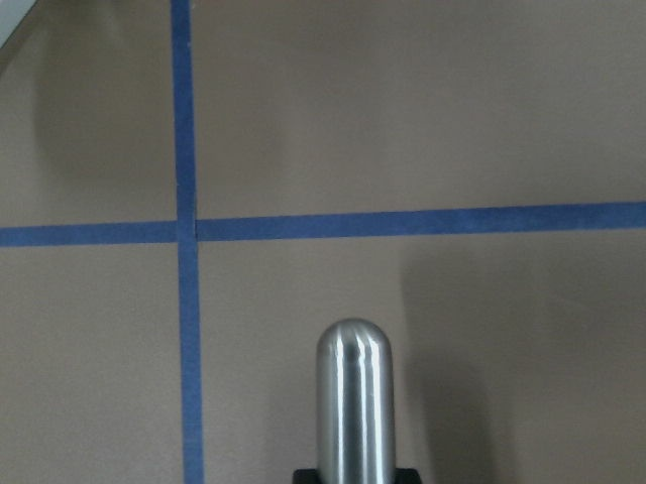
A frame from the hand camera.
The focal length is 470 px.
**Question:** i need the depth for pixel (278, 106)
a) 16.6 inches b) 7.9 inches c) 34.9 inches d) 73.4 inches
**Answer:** b) 7.9 inches

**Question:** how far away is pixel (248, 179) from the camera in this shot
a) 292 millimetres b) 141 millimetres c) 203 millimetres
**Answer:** c) 203 millimetres

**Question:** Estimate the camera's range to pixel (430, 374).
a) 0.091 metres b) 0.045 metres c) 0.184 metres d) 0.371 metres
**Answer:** c) 0.184 metres

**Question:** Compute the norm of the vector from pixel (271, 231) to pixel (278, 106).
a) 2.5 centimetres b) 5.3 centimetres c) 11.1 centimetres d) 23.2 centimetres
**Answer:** b) 5.3 centimetres

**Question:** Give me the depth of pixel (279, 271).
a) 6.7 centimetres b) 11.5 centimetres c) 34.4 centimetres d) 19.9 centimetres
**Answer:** d) 19.9 centimetres

